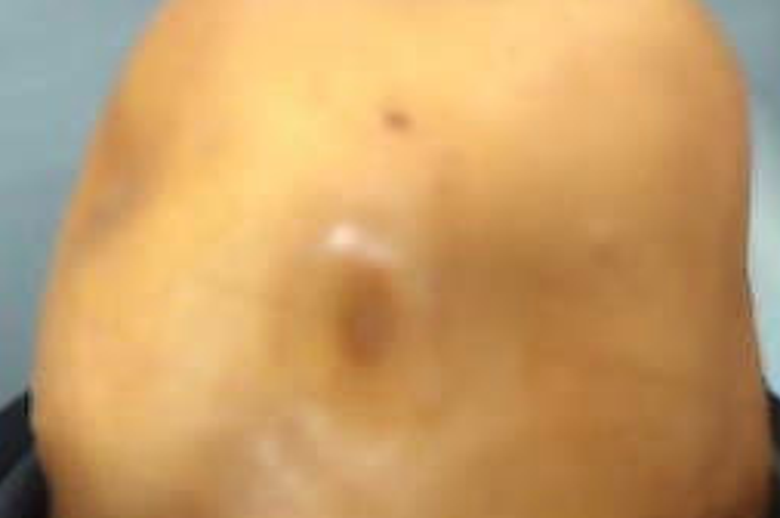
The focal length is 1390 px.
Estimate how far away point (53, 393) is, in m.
0.101
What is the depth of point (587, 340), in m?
0.090
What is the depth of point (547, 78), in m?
0.093
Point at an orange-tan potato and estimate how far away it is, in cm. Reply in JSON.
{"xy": [396, 362], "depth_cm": 8.5}
